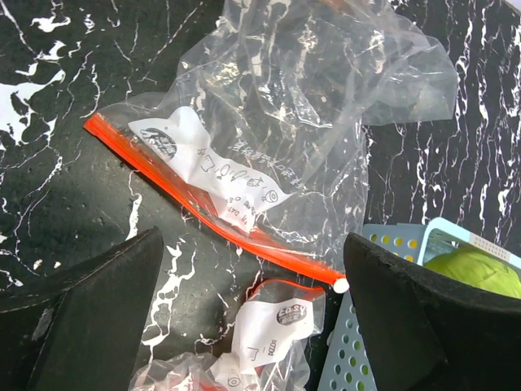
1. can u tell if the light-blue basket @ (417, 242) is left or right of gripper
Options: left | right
right
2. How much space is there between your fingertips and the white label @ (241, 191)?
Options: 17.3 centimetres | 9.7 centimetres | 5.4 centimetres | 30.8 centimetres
9.7 centimetres
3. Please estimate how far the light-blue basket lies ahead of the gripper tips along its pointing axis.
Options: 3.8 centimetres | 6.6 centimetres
6.6 centimetres
